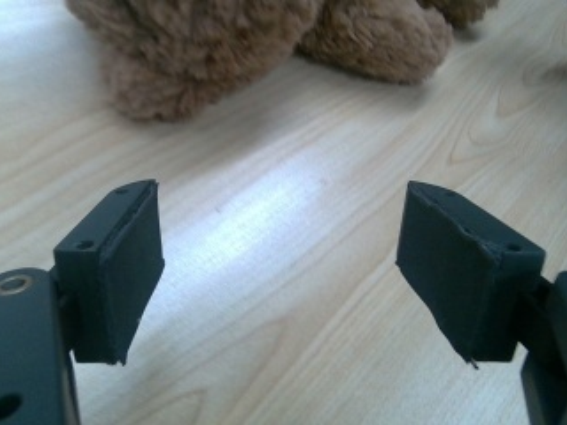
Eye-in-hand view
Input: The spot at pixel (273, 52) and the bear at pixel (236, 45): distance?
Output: 2.0 centimeters.
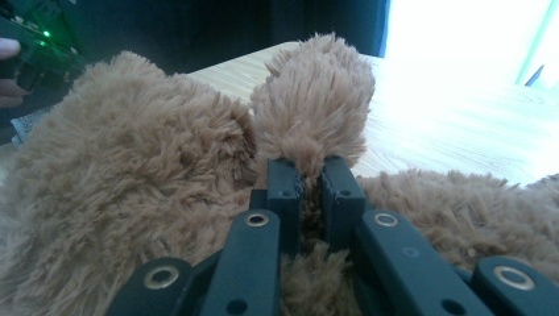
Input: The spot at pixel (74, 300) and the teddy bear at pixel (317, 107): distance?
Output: 9.7 centimeters.
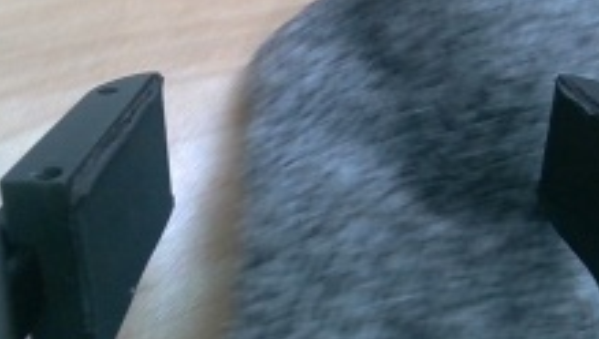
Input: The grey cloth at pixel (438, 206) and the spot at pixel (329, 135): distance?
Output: 3.1 centimeters.
